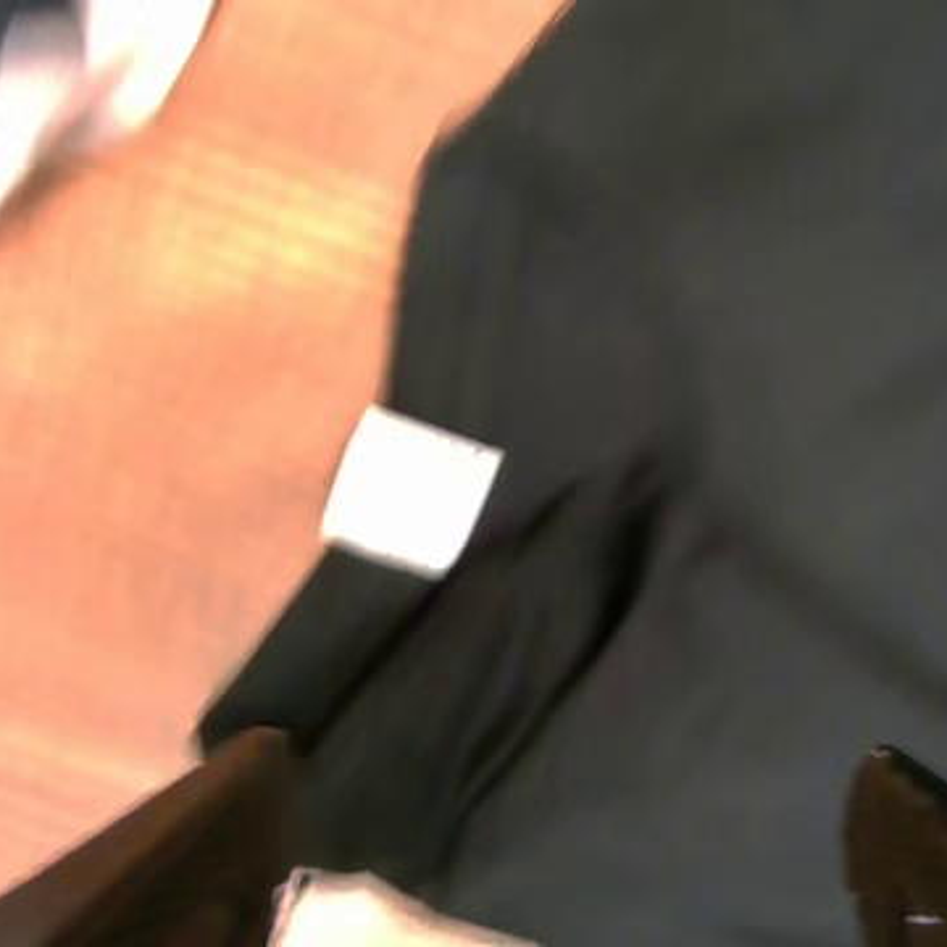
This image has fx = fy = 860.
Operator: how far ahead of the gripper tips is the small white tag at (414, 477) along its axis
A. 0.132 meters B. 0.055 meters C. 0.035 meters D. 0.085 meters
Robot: A. 0.132 meters
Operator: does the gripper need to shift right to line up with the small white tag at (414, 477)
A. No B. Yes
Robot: A. No
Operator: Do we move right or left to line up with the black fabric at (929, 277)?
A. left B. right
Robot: B. right
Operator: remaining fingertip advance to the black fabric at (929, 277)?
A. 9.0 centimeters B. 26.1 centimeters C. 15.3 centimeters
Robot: C. 15.3 centimeters
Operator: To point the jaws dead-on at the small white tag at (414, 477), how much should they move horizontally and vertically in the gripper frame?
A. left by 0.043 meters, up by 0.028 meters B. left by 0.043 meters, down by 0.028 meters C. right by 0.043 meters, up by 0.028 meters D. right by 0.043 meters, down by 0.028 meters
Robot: B. left by 0.043 meters, down by 0.028 meters
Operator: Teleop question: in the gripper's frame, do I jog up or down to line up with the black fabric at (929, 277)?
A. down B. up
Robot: B. up
